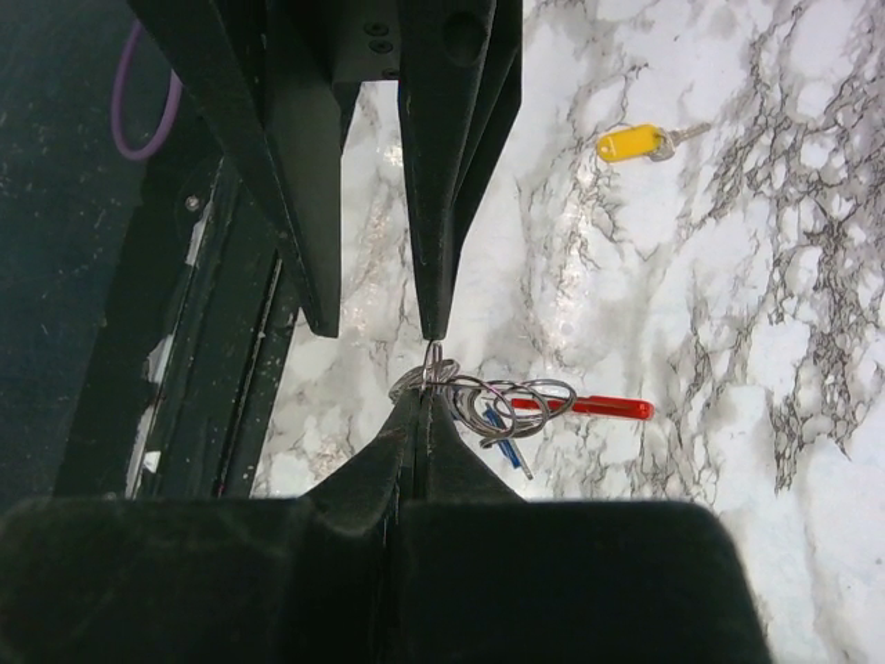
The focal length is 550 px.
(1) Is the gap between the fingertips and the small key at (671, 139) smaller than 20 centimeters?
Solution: No
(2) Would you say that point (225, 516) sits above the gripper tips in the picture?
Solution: No.
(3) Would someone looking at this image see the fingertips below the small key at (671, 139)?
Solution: Yes.
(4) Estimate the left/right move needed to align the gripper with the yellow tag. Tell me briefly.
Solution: Around 15.4 centimeters to the right.
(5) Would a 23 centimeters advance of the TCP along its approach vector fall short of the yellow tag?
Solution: Yes
